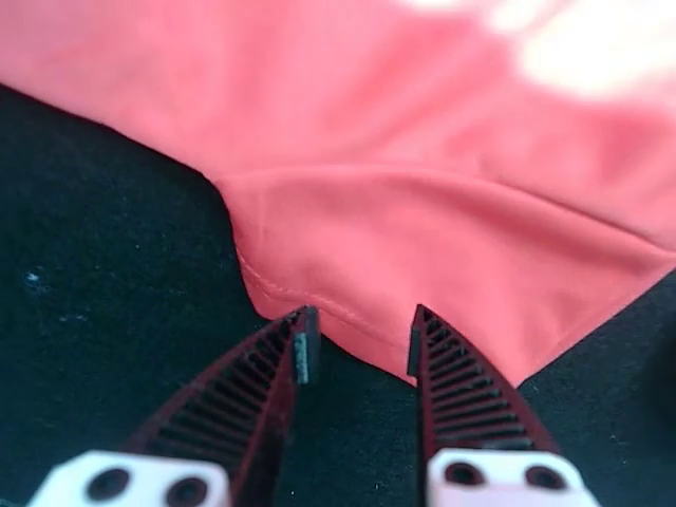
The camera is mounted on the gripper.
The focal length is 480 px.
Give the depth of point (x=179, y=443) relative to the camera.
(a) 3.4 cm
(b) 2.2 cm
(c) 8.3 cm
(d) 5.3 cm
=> (c) 8.3 cm
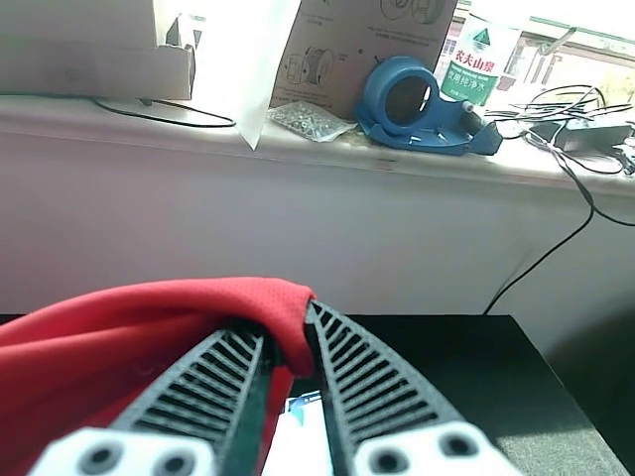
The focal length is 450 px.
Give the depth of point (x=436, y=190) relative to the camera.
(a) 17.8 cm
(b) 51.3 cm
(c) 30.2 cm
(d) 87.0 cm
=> (b) 51.3 cm
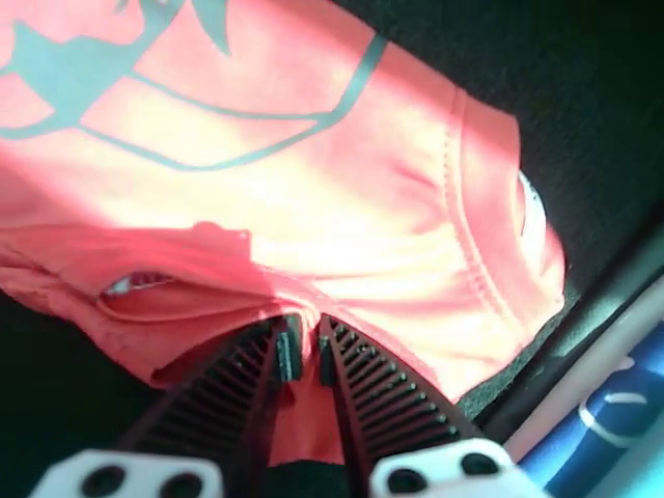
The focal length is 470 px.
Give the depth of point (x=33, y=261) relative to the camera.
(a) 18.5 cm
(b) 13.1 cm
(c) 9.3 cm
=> (b) 13.1 cm
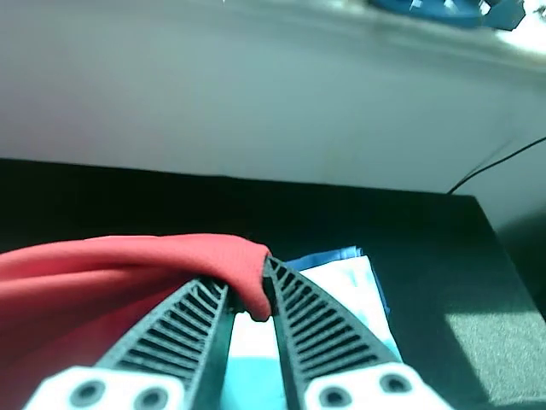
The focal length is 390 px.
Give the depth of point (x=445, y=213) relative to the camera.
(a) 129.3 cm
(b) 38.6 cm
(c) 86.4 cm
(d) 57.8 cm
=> (d) 57.8 cm
